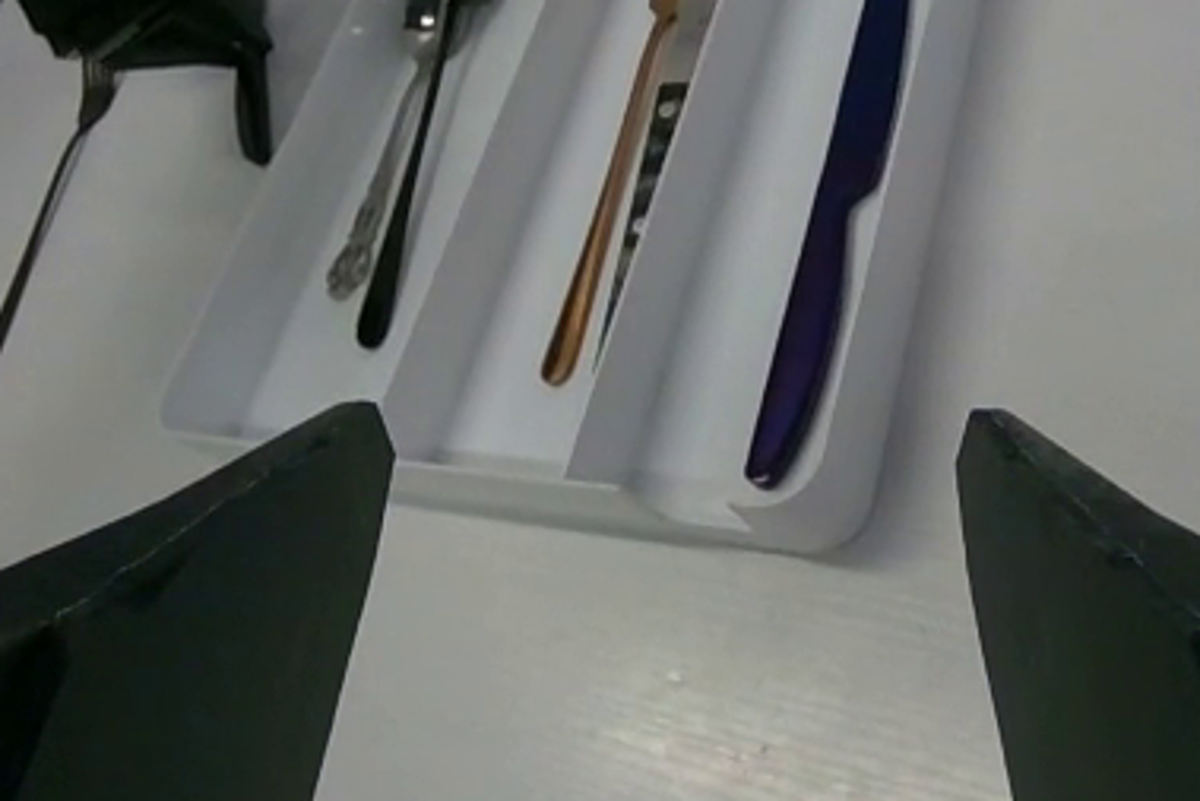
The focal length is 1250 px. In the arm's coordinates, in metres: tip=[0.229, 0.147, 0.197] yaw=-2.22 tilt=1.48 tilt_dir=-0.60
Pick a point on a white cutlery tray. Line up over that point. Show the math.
White cutlery tray: pixel (634, 447)
Where the gripper would land: (1063, 764)
Offset right in the image ≈ -0.112 m
Offset up in the image ≈ 0.101 m
Image right, in the arm's axes = (cos(yaw), sin(yaw)) = (cos(-2.22), sin(-2.22)) = (-0.605, -0.797)
Image up, in the arm's axes = (-sin(yaw), cos(yaw)) = (0.797, -0.605)
Move = offset right × image right + offset up × image up = -0.112 × (-0.605, -0.797) + 0.101 × (0.797, -0.605) = (0.148, 0.028) m
New position = tip + move = (0.229, 0.147) + (0.148, 0.028) = (0.377, 0.175) m
Distance to move = √(0.148² + 0.028²) = 0.151 m
Lined up to begin with (within 0.02 m)? 0.151 ≥ 0.02, so no
